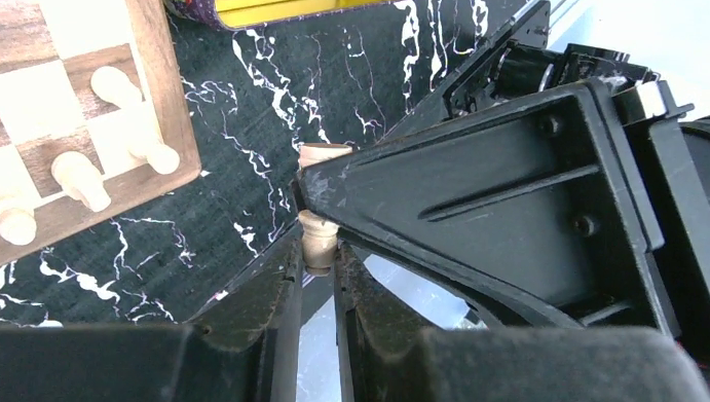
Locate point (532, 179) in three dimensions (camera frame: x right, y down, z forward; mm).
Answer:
(50, -6, 130)

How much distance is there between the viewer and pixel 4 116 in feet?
0.573

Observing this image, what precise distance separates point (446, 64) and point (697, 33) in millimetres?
428

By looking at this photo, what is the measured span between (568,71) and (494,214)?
0.383 metres

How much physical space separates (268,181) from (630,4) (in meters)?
0.629

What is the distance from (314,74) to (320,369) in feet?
1.075

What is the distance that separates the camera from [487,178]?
0.129m

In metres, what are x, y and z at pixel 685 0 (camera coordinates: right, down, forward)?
(0.438, -0.266, 0.609)

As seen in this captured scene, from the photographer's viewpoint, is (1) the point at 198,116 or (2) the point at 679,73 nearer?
(1) the point at 198,116

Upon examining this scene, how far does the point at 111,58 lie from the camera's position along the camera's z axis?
0.642ft

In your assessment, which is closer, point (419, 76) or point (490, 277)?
point (490, 277)

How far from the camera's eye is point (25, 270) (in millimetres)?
230

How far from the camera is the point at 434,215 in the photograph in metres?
0.125

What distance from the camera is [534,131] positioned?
132 millimetres

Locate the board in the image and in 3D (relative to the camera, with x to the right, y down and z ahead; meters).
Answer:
(153, 65), at (-0.100, -0.067, 0.211)

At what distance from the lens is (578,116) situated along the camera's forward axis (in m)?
0.121

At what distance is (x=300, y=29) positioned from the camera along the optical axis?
0.979 feet

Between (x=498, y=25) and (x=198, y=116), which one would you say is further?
(x=498, y=25)
